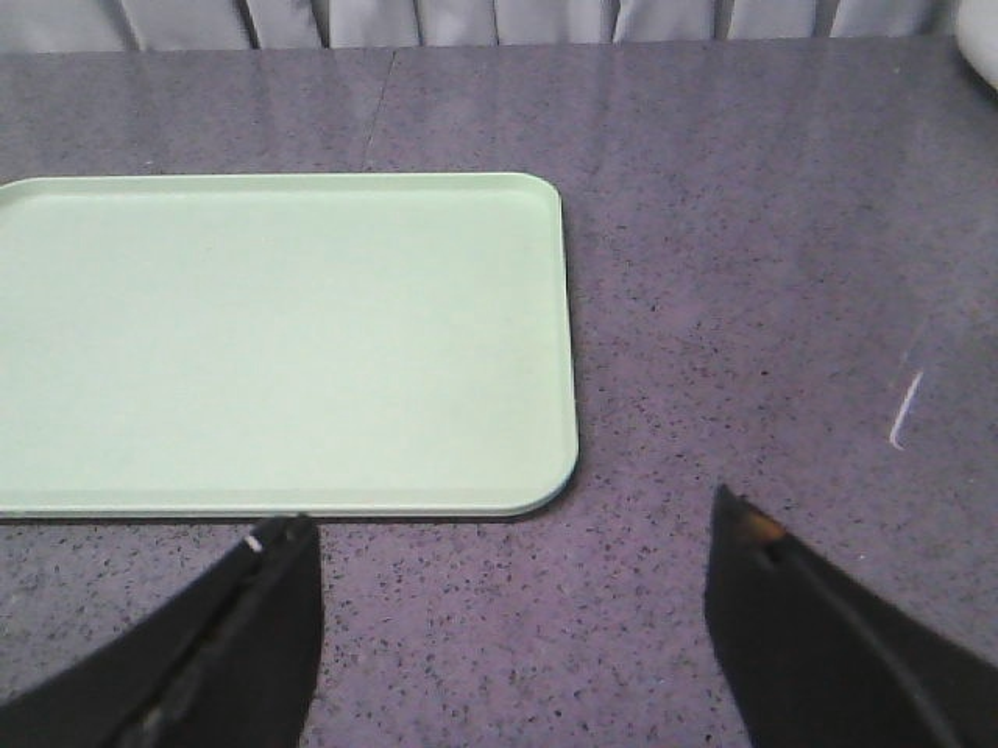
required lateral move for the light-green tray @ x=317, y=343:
left
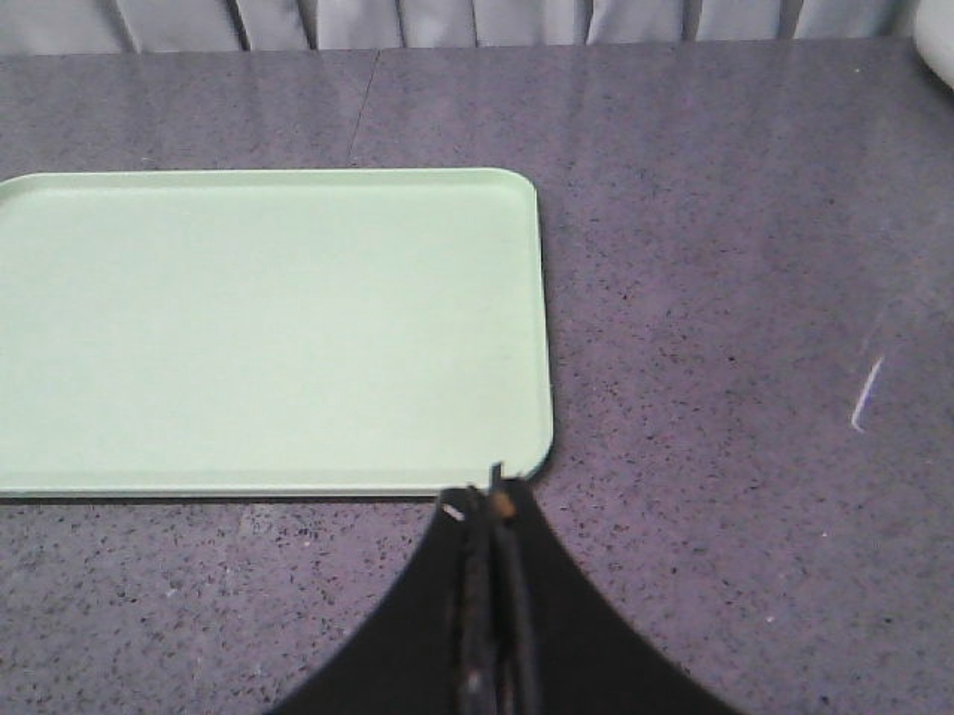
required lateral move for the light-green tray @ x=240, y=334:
left
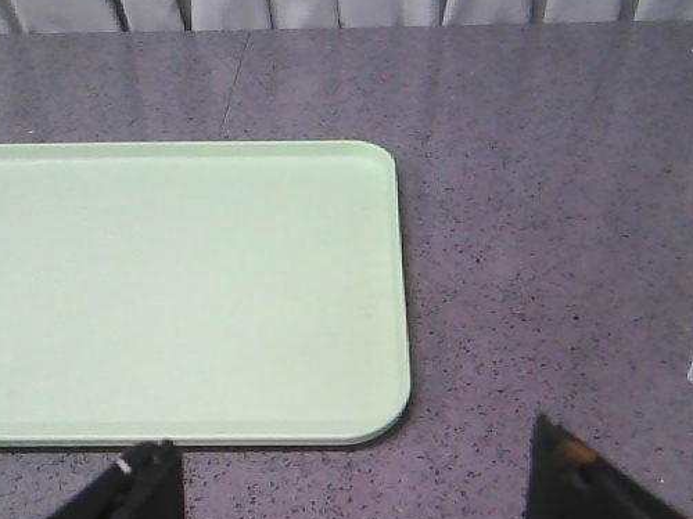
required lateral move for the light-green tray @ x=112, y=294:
left
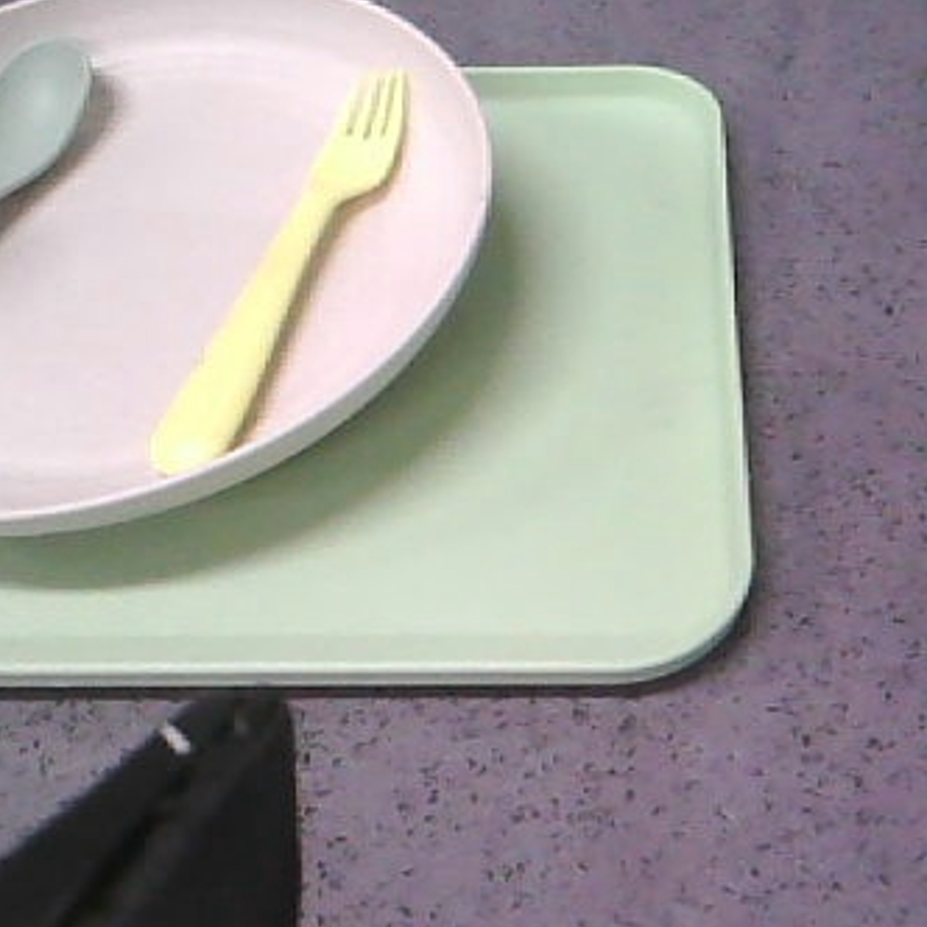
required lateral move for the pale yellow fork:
left
